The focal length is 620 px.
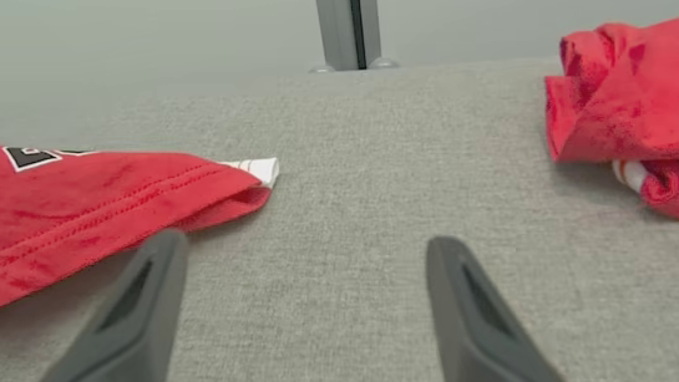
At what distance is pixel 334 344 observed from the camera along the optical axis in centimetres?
19.5

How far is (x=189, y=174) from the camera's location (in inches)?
9.34

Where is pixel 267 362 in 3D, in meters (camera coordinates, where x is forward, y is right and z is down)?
(0.193, -0.023, 0.055)

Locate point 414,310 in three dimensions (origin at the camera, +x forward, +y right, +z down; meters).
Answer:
(0.203, 0.025, 0.040)

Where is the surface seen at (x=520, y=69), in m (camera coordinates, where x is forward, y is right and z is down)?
(0.369, 0.107, -0.073)

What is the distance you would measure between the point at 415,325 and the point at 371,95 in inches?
7.41

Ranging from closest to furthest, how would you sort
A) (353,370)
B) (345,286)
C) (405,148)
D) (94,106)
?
(353,370) → (345,286) → (405,148) → (94,106)

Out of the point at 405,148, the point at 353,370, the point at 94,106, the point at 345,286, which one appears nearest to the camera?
the point at 353,370

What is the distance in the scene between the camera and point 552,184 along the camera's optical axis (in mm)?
251

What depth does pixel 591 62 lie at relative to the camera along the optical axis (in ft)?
0.85

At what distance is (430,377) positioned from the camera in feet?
0.59

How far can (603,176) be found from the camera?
0.829 ft

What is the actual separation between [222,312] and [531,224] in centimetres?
11.9

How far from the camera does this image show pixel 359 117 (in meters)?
0.33

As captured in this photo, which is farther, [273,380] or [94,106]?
[94,106]

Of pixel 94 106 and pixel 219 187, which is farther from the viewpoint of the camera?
pixel 94 106

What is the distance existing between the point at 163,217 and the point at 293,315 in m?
0.06

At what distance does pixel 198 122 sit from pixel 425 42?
1.272 feet

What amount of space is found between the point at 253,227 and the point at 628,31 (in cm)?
19.1

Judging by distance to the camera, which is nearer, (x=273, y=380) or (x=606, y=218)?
(x=273, y=380)

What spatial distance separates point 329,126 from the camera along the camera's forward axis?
323 mm

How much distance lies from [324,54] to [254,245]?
47.8cm

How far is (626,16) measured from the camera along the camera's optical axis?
63.0 cm
